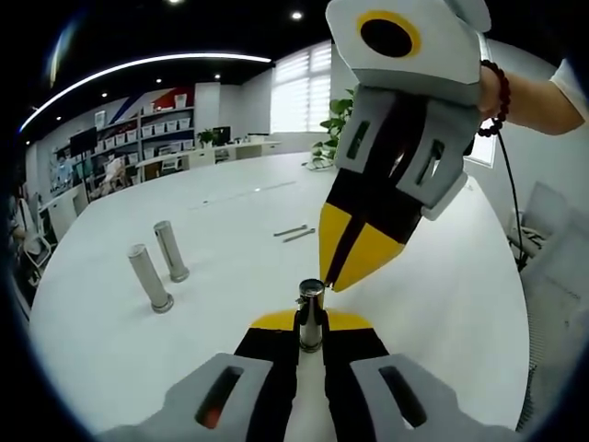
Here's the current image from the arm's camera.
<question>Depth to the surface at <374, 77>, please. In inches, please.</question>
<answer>~3 in</answer>
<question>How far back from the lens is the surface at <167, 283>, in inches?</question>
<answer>~7 in</answer>
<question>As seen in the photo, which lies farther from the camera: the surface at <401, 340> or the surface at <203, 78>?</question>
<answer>The surface at <203, 78></answer>
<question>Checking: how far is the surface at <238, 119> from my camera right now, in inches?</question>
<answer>~184 in</answer>
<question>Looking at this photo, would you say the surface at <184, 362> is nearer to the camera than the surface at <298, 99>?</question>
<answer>Yes</answer>
